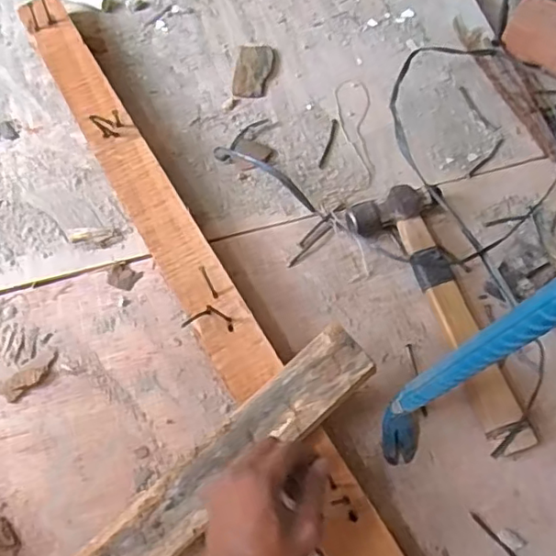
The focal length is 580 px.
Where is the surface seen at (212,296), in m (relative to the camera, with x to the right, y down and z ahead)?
(-0.067, 0.019, 0.587)

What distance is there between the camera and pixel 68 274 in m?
0.645

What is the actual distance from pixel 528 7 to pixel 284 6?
1.048 ft

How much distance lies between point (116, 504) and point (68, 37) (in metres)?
0.564

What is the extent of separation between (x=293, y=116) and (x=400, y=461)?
43.1 cm

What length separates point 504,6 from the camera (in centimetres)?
80.4

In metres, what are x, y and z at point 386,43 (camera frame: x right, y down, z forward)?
(0.146, -0.314, 0.775)

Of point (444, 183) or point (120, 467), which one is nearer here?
point (120, 467)

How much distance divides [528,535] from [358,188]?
1.311ft

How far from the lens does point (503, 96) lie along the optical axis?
2.387ft

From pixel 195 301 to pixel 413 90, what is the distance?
1.311 feet

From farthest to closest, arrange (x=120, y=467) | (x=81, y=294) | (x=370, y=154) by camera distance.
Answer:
(x=370, y=154) → (x=81, y=294) → (x=120, y=467)

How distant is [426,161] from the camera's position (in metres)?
0.704

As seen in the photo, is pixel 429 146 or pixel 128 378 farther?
pixel 429 146

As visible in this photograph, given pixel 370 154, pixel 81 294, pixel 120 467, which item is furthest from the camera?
pixel 370 154

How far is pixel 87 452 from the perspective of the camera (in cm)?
56.5

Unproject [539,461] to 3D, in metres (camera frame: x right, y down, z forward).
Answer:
(0.254, 0.178, 0.563)

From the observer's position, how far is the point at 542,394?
0.589 metres

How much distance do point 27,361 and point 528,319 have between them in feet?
1.613

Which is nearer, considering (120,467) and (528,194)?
(120,467)

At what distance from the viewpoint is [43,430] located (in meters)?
0.573

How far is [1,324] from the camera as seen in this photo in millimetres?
623

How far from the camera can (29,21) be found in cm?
73.7
